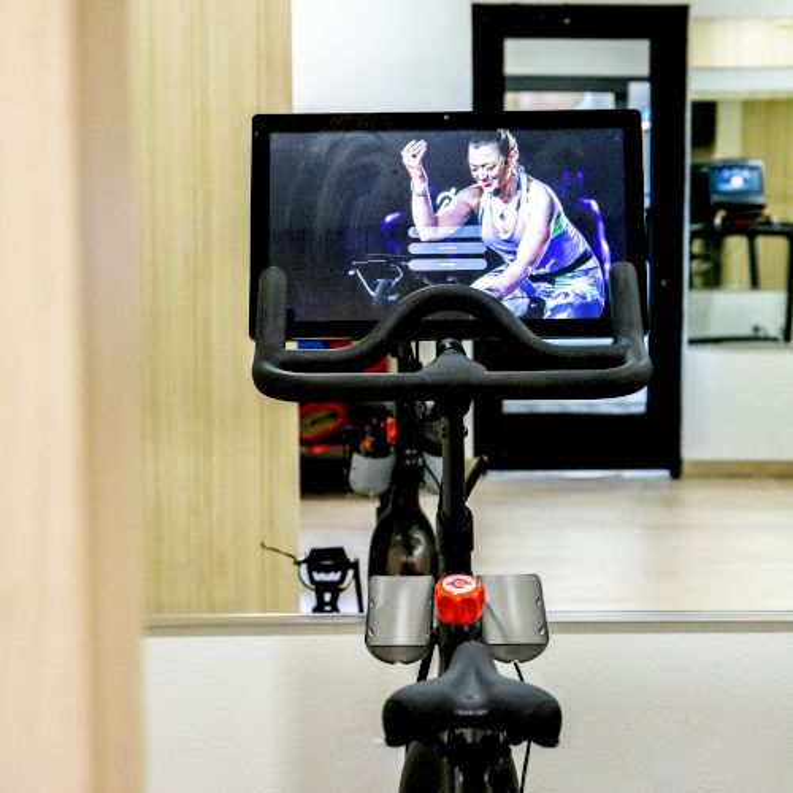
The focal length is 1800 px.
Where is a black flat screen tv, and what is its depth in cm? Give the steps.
Location: (478, 219)
Opposite edges: (252, 219), (643, 210)
Size in the image = sqrt((643 - 252)^2 + (219 - 210)^2) = 391 px
Actual size ≈ 65.5 cm
Depth = focal length * actual size / size in the image = 1800 * 65.5 / 391 = 301.5 cm
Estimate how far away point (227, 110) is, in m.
3.562
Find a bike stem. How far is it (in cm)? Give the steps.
Location: (454, 482)
Opposite edges: (451, 340), (454, 571)
Size in the image = sqrt((454 - 451)^2 + (571 - 340)^2) = 231 px
Actual size ≈ 32.1 cm
Depth = focal length * actual size / size in the image = 1800 * 32.1 / 231 = 250.1 cm
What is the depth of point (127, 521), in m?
1.482
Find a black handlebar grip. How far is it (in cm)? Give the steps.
Location: (457, 368)
Opposite edges: (254, 356), (644, 349)
Size in the image = sqrt((644 - 254)^2 + (356 - 349)^2) = 390 px
Actual size ≈ 49.8 cm
Depth = focal length * actual size / size in the image = 1800 * 49.8 / 390 = 229.8 cm
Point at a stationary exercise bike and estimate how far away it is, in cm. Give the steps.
Location: (459, 601)
Opposite edges: (449, 287), (468, 787)
Size in the image = sqrt((468 - 449)^2 + (787 - 287)^2) = 500 px
Actual size ≈ 64.3 cm
Depth = focal length * actual size / size in the image = 1800 * 64.3 / 500 = 231.5 cm
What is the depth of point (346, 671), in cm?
325.2
